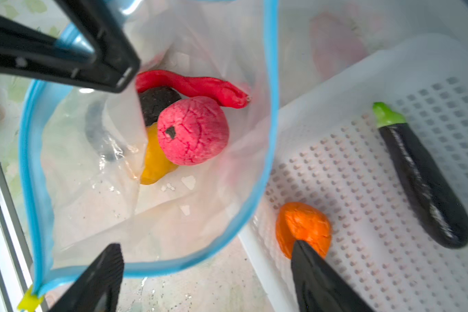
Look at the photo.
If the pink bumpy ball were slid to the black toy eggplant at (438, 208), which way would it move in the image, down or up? Down.
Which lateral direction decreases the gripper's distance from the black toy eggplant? Right.
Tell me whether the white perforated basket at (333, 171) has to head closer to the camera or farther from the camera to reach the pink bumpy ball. Closer.
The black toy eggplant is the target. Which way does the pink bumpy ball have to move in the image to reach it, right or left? Right.
